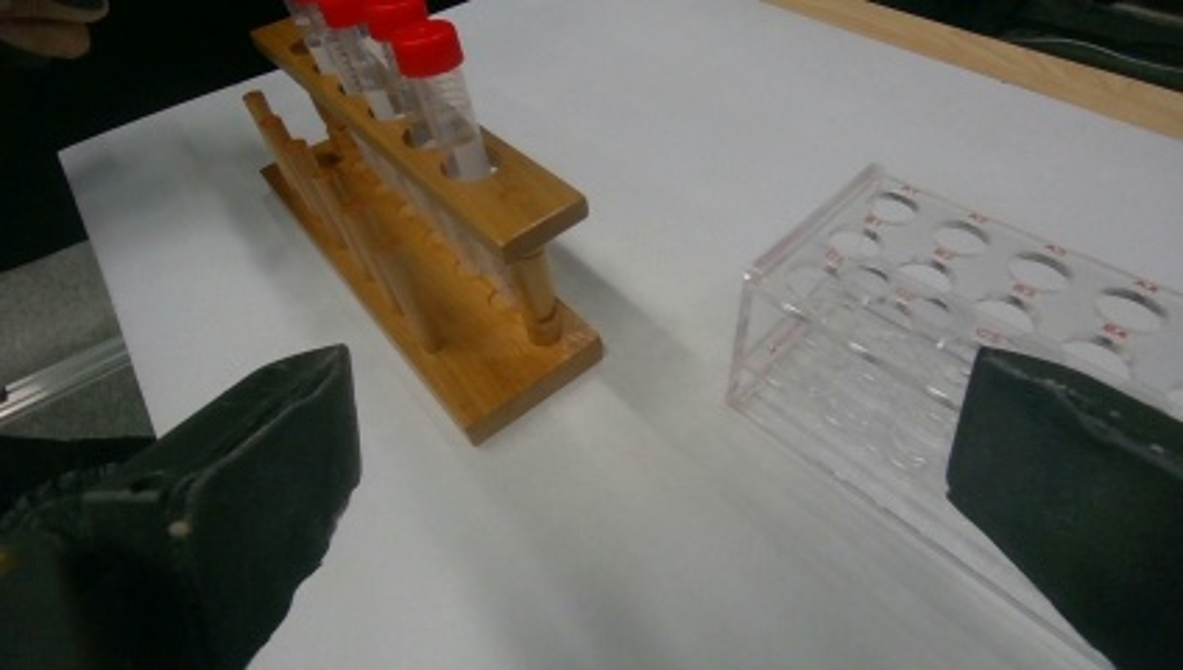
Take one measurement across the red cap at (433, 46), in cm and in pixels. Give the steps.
Real size ~ 2.0 cm
Endpoints: (398, 57), (459, 39)
Apparent size = sqrt((459 - 398)**2 + (57 - 39)**2) = 64 px
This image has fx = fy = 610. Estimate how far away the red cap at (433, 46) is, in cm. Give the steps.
Distance from the camera = focal length * real size / apparent size = 610 * 2.0 / 64 = 19.1 cm
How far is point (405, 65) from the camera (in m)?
0.19
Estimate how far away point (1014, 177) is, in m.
0.32
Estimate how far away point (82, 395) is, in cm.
114.9
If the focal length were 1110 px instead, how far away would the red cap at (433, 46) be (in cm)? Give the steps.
Distance from the camera = focal length * real size / apparent size = 1110 * 2.0 / 64 = 34.7 cm
